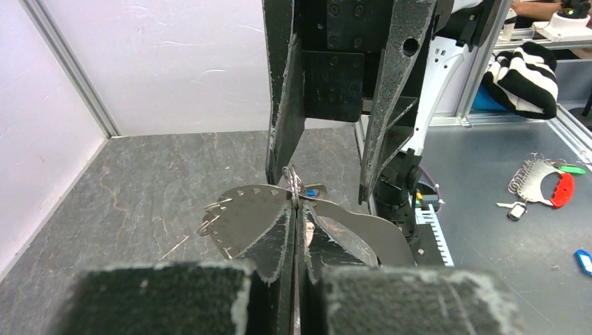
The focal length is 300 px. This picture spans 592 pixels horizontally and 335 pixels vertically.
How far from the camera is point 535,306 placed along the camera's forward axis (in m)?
0.47

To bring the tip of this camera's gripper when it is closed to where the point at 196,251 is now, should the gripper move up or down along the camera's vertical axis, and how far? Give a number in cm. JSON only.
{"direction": "down", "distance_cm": 14.2}

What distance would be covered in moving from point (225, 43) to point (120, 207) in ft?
1.49

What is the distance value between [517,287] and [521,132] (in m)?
0.46

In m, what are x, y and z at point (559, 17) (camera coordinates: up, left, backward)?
(0.552, -0.943, -1.092)

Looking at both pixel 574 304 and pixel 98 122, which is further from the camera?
pixel 98 122

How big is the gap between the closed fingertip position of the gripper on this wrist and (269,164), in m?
0.03

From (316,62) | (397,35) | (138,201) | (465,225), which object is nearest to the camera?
(397,35)

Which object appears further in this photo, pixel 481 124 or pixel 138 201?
pixel 481 124

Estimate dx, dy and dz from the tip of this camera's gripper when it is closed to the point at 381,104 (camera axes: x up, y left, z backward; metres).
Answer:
(0.051, -0.042, -0.002)

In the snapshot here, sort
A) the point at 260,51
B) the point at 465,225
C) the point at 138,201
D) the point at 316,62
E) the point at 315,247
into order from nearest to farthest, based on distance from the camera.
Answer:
the point at 315,247 → the point at 316,62 → the point at 465,225 → the point at 138,201 → the point at 260,51

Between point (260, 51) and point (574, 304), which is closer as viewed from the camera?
point (574, 304)

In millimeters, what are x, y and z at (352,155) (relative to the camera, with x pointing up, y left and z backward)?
(33, -129, -759)

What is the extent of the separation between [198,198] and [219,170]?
0.09m

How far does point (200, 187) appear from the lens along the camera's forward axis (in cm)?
70.7

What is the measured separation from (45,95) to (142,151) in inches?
9.43

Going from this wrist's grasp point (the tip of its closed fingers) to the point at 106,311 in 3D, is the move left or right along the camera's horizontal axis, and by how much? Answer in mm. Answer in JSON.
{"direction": "left", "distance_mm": 18}

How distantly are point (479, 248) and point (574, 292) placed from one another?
142 millimetres

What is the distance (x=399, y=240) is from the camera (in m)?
0.15

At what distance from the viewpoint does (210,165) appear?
76.2 cm

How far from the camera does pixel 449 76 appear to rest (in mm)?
477

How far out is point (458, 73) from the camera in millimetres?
763

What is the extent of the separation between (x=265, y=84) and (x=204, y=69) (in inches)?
6.33

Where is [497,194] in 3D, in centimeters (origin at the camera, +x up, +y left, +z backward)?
(-5.5, -41.8, -63.7)

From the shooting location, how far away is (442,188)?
66.0 cm

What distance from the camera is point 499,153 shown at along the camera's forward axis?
729mm

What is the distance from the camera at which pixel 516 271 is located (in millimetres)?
516
